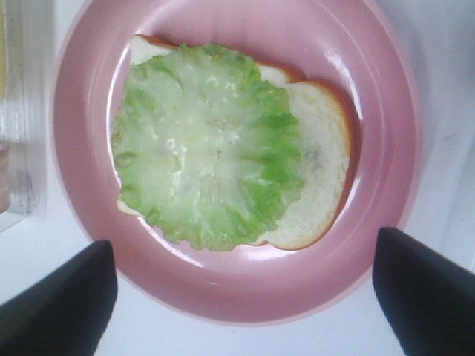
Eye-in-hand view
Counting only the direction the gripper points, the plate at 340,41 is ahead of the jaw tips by 103 millimeters.
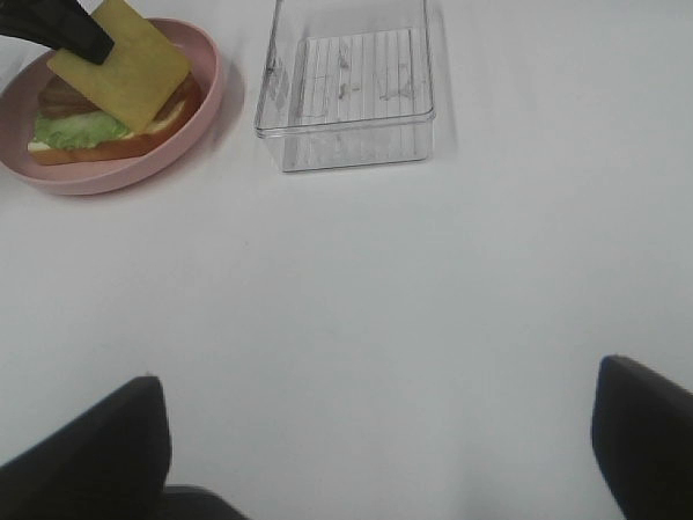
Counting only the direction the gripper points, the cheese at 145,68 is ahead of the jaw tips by 383 millimeters.
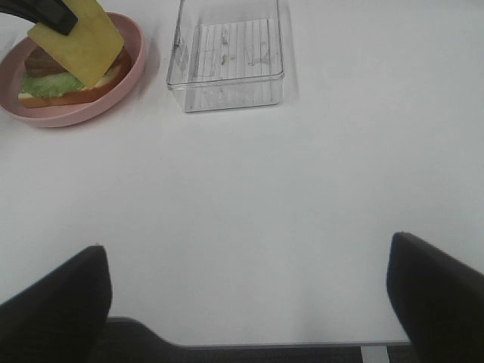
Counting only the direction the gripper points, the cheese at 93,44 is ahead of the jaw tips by 368 millimeters.
